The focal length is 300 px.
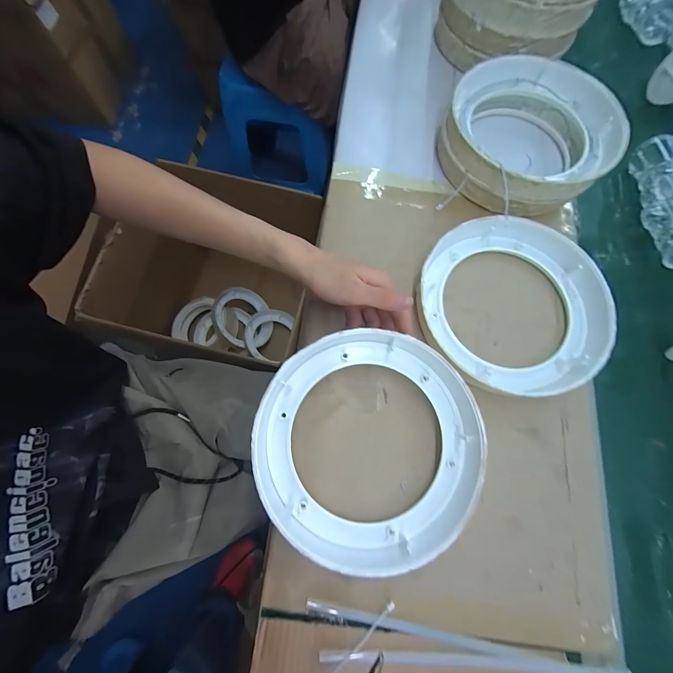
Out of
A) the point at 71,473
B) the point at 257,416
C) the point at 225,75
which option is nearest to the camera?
the point at 257,416

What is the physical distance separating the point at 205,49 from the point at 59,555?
168.3 cm

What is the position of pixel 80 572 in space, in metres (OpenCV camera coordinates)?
(-0.272, 0.251, 0.323)

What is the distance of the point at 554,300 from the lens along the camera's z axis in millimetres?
376

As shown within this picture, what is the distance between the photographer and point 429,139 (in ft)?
1.477

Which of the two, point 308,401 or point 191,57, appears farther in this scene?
point 191,57

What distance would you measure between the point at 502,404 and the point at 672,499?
227 millimetres

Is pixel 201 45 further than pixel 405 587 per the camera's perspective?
Yes

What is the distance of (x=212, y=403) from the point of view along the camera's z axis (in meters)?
0.395

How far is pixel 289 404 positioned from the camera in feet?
1.022

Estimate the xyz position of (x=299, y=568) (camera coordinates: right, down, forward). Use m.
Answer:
(-0.036, 0.226, 0.296)

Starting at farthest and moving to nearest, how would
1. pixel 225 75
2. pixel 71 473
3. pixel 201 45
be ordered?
pixel 201 45, pixel 225 75, pixel 71 473

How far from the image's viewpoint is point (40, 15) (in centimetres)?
111.9

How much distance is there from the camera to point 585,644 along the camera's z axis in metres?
0.281

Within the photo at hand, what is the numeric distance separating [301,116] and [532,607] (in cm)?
109.2

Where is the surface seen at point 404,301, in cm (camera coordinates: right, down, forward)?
(6.5, -3.4, 29.2)

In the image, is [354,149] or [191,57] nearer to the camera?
[354,149]

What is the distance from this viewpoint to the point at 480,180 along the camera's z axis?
1.258 feet

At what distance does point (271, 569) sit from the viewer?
29.3cm

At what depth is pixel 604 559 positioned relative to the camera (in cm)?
29.7

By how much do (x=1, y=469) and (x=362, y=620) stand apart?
13.66 inches

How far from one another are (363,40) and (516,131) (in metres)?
0.299

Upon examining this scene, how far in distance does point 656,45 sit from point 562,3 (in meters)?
0.296
